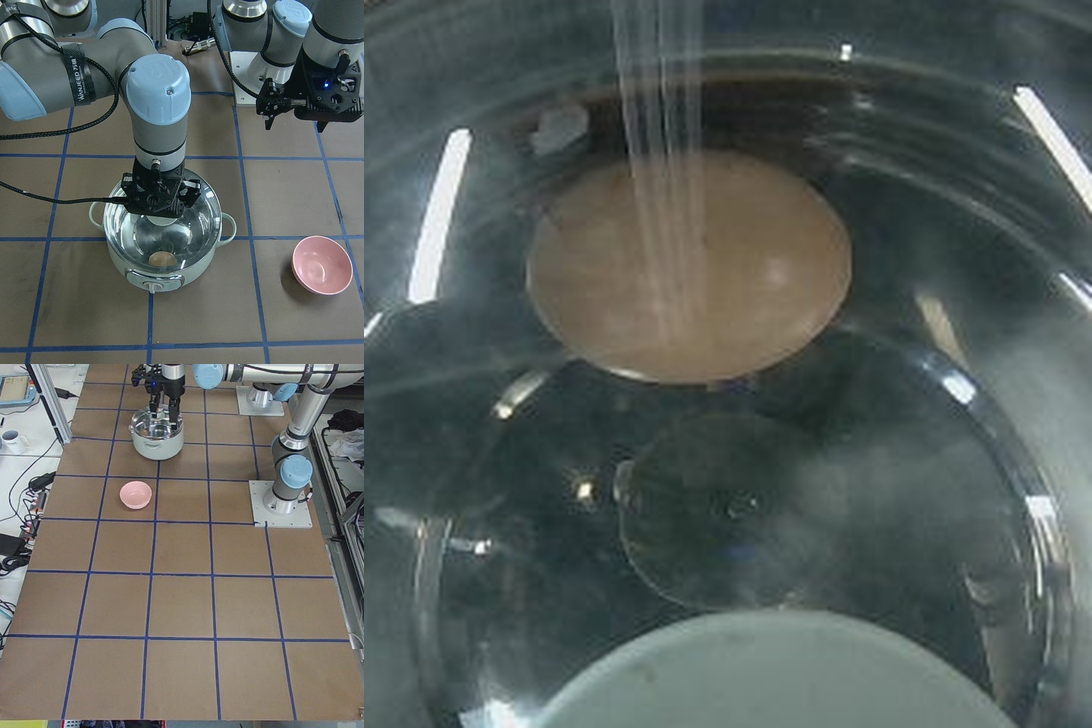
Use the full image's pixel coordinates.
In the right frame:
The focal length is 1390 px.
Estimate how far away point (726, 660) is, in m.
0.156
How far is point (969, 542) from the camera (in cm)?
28.6
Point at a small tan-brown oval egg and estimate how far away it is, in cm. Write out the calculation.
Pixel: (693, 269)
Opposite edges: (528, 266), (849, 266)
Apparent size = 849 - 528 = 321 px
Actual size ~ 5.9 cm
Depth = focal length * actual size / apparent size = 1390 * 5.9 / 321 = 25.5 cm
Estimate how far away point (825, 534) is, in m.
0.293
